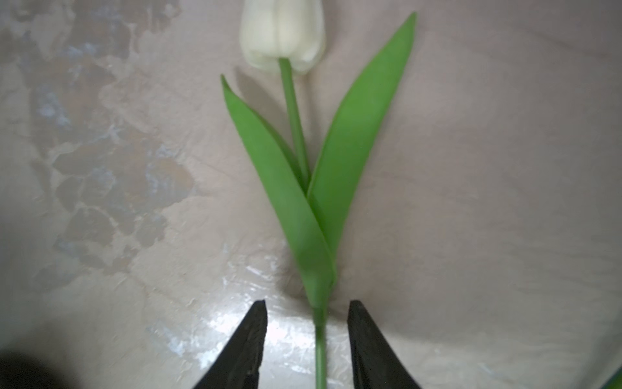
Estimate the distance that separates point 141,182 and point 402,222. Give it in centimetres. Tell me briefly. The estimated distance from point 402,222 to point 141,182 is 13 centimetres.
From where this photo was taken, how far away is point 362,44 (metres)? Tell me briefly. In camera coordinates, point 362,44 has a depth of 0.10 metres.
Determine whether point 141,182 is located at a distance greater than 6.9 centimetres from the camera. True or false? True.
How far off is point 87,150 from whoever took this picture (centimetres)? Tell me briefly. The range from the camera to point 87,150 is 12 centimetres.
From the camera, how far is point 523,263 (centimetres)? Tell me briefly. From where the picture was taken, point 523,263 is about 10 centimetres away.
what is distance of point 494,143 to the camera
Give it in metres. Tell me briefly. The z-distance from the camera to point 494,143 is 0.10 metres.
